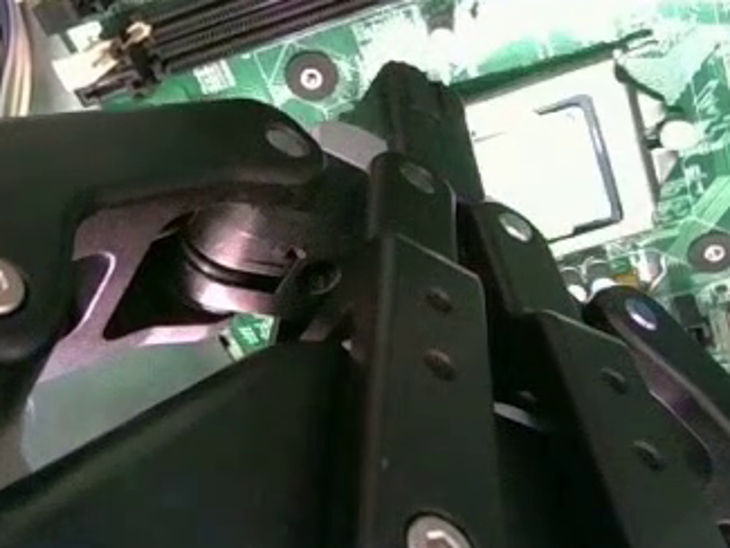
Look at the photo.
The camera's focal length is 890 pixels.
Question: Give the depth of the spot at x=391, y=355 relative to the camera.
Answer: About 8.3 centimetres.

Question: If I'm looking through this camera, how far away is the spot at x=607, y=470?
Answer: About 8.3 centimetres.

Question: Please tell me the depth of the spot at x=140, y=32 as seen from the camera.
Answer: About 18.6 centimetres.

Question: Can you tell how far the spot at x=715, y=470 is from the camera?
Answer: About 10.8 centimetres.

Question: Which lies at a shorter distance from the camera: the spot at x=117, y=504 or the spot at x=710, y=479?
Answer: The spot at x=117, y=504.

